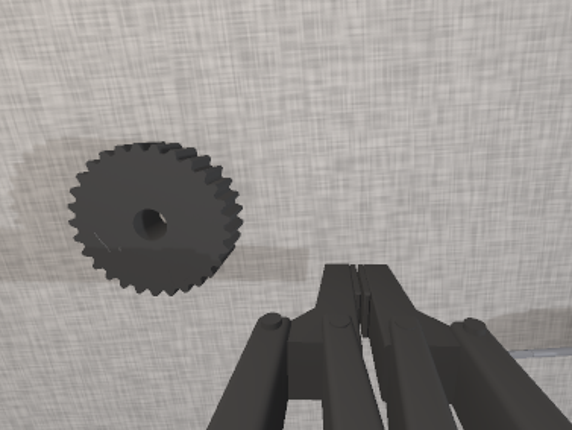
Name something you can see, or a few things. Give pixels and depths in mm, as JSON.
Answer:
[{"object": "gear", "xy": [140, 233], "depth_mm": 105}]

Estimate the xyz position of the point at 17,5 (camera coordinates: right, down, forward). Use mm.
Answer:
(-84, -68, 104)

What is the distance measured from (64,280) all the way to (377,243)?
128mm

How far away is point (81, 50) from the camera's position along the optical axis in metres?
0.105

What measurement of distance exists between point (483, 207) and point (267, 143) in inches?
3.36

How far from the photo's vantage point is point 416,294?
0.113 m

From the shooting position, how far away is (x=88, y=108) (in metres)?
0.110

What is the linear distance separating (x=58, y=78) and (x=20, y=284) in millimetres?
85

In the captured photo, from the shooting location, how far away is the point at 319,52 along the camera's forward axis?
0.093m

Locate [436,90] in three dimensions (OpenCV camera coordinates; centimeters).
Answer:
(5.3, -4.3, 9.1)

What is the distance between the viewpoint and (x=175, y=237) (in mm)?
102

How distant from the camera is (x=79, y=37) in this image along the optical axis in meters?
0.104

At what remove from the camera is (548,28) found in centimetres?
8.0

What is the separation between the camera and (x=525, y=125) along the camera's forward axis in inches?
3.50
